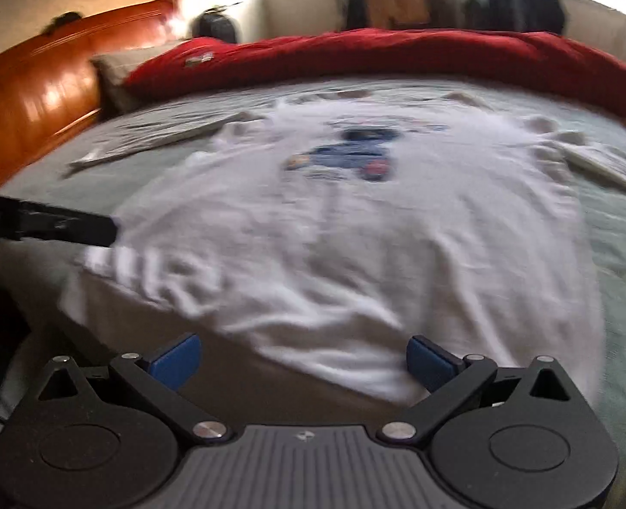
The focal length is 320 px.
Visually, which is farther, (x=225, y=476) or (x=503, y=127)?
(x=503, y=127)

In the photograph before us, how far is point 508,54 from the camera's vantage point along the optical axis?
53.4 centimetres

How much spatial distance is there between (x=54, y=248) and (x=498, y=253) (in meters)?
0.43

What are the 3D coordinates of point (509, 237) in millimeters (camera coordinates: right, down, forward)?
(133, -12, 188)

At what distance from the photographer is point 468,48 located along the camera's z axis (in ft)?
1.87

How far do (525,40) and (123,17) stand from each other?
1.74m

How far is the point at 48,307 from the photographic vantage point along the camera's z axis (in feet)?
0.79

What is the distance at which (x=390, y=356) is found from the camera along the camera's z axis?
145mm

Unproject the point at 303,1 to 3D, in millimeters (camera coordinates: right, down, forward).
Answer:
(-59, -2083, 2032)

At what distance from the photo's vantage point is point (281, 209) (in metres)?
0.24

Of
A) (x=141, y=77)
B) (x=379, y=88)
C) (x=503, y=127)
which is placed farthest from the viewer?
(x=141, y=77)

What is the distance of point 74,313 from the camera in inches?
8.17

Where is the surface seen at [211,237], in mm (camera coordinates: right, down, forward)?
(-75, -13, 228)

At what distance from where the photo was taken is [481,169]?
25.2 centimetres

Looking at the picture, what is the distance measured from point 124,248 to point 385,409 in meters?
0.23

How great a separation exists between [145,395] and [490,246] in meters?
0.20

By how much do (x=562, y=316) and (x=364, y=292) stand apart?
11.9 cm

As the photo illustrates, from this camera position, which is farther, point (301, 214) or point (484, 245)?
point (301, 214)

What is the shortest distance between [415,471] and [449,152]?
29.5 centimetres

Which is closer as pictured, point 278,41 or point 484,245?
point 484,245

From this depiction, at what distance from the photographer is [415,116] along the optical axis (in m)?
0.37

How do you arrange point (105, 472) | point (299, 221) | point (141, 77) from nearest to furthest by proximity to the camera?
point (105, 472)
point (299, 221)
point (141, 77)

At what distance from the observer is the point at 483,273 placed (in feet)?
0.56
